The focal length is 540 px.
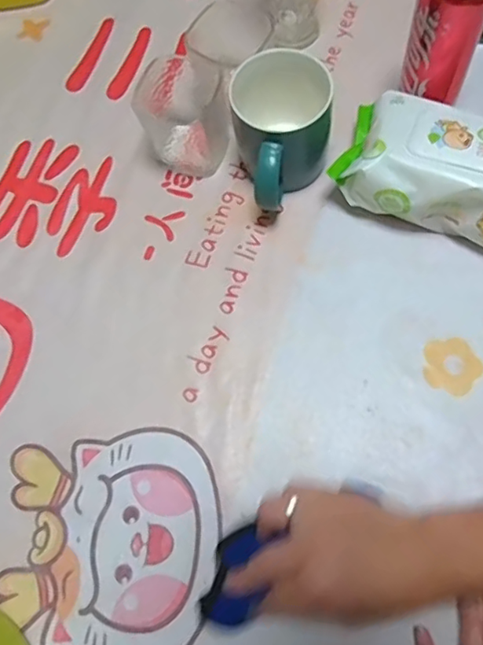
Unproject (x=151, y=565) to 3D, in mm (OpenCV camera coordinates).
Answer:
(-64, 176, 402)

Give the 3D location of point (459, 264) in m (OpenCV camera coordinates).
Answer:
(0.188, -0.050, 0.453)

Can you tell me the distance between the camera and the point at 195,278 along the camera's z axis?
47.8cm

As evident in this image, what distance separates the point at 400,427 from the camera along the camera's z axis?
1.359 feet

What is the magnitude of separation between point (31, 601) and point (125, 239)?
0.294 metres

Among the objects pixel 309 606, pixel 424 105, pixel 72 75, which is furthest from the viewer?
pixel 72 75

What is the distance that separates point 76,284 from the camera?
48.9 cm

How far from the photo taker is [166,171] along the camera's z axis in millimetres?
520

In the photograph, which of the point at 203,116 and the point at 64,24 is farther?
the point at 64,24

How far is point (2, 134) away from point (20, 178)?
61mm

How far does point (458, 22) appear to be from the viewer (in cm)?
39.5

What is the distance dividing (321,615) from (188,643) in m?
0.103

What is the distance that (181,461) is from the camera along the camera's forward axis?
0.426 m

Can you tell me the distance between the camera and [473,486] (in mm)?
392

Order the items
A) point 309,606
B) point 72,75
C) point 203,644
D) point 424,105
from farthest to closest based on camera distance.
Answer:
point 72,75
point 424,105
point 203,644
point 309,606

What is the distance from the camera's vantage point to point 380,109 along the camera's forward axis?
17.97 inches

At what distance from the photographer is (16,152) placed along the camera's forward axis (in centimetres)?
54.7

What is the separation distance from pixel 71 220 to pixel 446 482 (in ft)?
1.289

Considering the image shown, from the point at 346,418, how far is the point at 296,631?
151 millimetres

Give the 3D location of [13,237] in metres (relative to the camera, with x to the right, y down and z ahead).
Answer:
(-0.208, -0.079, 0.516)

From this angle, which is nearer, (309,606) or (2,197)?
(309,606)

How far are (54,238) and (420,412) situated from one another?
355 mm

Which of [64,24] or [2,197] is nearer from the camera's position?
[2,197]
